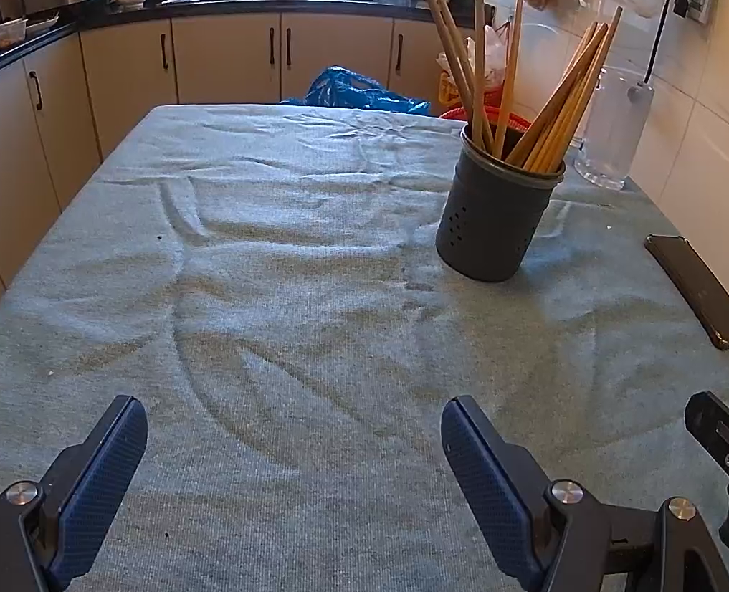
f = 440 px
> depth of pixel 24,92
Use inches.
Approximately 34.3 inches.
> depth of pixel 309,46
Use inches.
Approximately 50.6 inches.
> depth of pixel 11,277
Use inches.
Approximately 37.4 inches.
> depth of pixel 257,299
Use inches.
Approximately 11.5 inches.
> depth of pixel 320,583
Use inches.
Approximately 6.6 inches.
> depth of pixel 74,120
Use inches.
Approximately 47.4 inches.
